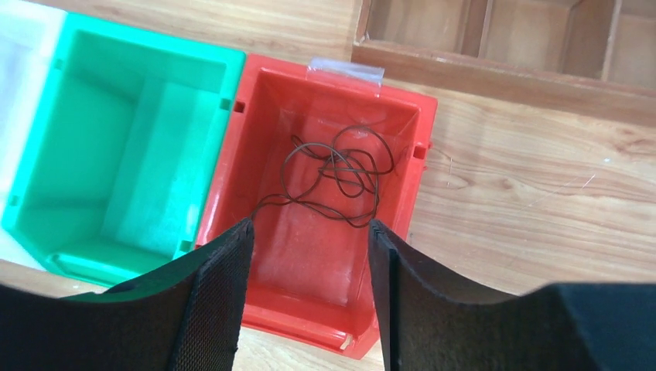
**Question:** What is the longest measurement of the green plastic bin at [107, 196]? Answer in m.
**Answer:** 0.180

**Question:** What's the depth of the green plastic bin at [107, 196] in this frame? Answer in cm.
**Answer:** 27.5

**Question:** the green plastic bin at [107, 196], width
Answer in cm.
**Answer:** 11.8

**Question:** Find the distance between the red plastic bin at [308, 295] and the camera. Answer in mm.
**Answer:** 265

